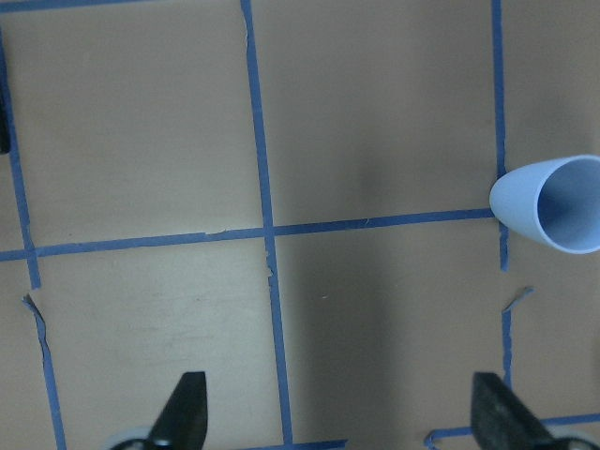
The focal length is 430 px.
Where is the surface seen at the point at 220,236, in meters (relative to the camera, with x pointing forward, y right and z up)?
(0.440, -0.083, -0.010)

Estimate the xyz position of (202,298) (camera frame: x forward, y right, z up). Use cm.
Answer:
(44.7, -10.2, -7.4)

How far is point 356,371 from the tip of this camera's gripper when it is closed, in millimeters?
318

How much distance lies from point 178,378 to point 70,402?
0.383 feet

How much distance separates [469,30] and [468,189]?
0.155 metres

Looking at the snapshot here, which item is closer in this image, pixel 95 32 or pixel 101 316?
pixel 95 32

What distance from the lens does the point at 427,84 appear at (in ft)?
1.406

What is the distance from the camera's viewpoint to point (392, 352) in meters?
0.459

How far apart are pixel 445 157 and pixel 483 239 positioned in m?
0.094

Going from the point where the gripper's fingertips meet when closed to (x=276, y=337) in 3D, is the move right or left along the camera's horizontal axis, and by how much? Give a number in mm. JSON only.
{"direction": "left", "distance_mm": 40}

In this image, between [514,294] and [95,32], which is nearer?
[95,32]

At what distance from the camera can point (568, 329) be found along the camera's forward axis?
0.461 metres

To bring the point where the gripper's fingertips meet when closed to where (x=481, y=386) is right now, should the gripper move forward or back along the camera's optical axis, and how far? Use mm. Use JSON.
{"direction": "back", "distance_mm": 23}

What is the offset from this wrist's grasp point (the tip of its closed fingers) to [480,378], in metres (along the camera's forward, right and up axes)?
(-0.019, 0.045, 0.008)

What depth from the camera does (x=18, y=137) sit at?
0.424 metres

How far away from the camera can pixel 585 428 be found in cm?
47.5

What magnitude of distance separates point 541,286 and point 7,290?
55.1cm

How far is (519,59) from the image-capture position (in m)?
0.428

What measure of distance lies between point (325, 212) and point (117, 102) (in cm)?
23.0

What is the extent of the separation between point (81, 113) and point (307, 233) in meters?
0.250

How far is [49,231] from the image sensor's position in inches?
17.13

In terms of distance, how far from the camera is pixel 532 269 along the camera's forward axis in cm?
45.3

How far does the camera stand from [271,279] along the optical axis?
447 mm

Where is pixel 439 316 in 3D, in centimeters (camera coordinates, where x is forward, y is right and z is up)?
(45.6, 14.3, -9.4)
